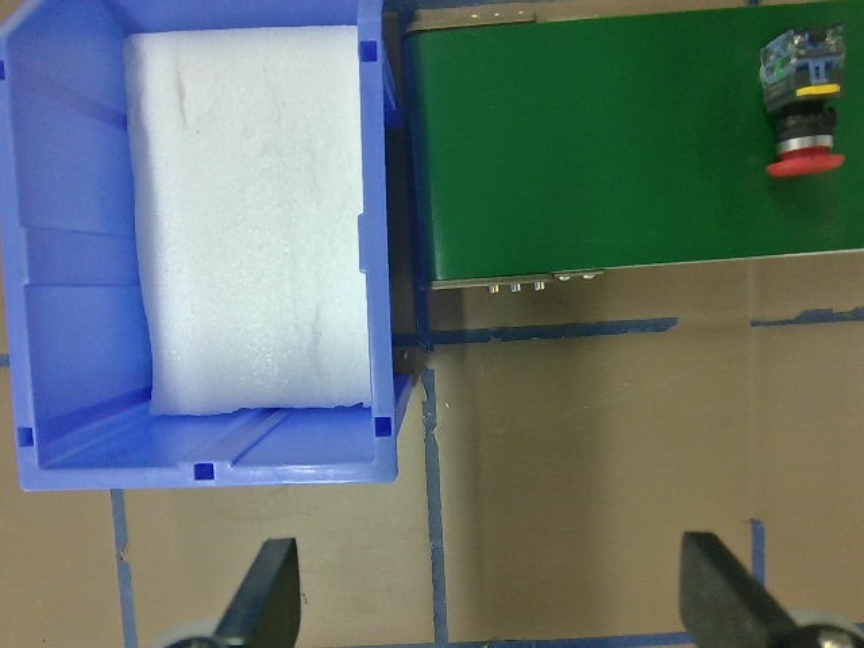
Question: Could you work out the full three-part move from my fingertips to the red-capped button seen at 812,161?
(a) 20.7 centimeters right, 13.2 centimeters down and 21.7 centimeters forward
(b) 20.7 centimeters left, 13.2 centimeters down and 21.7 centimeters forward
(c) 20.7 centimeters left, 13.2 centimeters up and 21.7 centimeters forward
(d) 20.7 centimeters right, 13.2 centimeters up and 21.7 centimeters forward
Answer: (d)

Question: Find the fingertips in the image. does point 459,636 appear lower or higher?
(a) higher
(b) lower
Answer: (b)

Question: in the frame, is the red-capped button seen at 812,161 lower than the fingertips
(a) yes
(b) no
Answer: (b)

